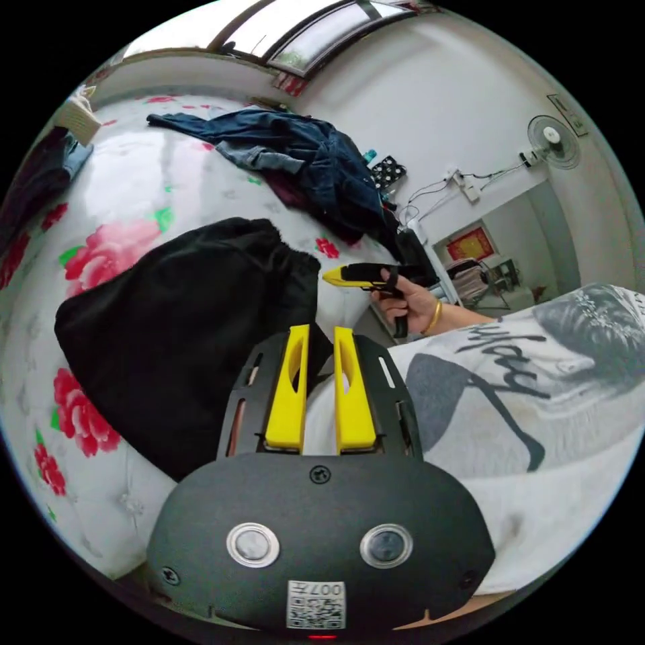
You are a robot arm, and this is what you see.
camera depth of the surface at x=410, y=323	289 millimetres
